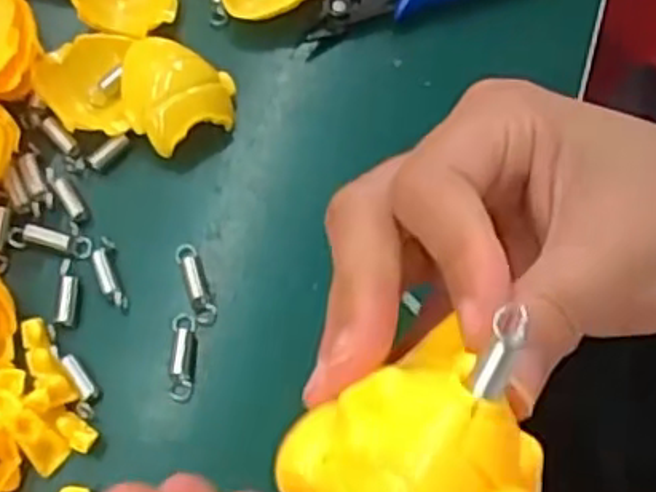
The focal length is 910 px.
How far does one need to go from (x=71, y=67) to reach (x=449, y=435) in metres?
0.216

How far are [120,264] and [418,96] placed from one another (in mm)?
124

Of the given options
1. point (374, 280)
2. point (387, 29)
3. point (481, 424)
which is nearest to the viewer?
point (481, 424)

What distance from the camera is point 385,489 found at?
0.165m

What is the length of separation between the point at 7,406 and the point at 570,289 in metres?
0.172

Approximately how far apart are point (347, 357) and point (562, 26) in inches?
8.26

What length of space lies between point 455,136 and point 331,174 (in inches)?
4.64

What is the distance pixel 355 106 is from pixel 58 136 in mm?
107

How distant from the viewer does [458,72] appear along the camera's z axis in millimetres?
341

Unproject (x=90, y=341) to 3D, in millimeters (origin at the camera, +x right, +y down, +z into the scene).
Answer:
(-79, 32, 302)

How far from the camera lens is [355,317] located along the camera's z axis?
7.59 inches

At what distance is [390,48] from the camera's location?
1.111 ft

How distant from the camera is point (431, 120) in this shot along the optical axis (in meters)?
0.336

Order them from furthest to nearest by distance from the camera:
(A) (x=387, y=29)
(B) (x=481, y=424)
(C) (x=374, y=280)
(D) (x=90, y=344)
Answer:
(A) (x=387, y=29) → (D) (x=90, y=344) → (C) (x=374, y=280) → (B) (x=481, y=424)

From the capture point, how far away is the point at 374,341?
0.622 feet

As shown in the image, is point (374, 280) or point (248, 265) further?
point (248, 265)

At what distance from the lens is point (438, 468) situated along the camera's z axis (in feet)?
0.536

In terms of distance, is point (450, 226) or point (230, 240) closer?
point (450, 226)

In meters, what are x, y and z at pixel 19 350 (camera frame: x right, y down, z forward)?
(-0.100, 0.034, 0.293)

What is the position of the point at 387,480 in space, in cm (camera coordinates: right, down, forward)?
(1.1, 4.2, 16.5)

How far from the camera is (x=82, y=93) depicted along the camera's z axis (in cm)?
32.2

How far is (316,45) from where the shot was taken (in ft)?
1.107

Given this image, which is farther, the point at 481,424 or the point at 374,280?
the point at 374,280
